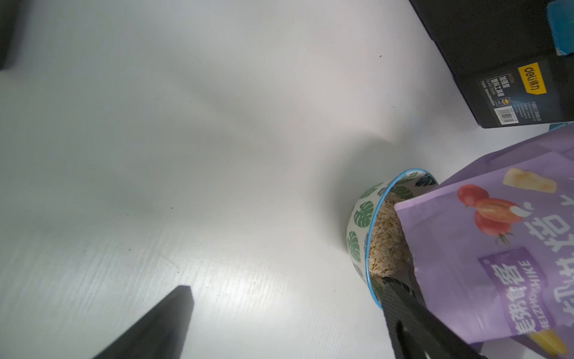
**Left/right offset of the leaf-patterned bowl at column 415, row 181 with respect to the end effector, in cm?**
Looks like 12.1 cm to the right.

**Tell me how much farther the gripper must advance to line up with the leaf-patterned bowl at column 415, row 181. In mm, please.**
104 mm or so.

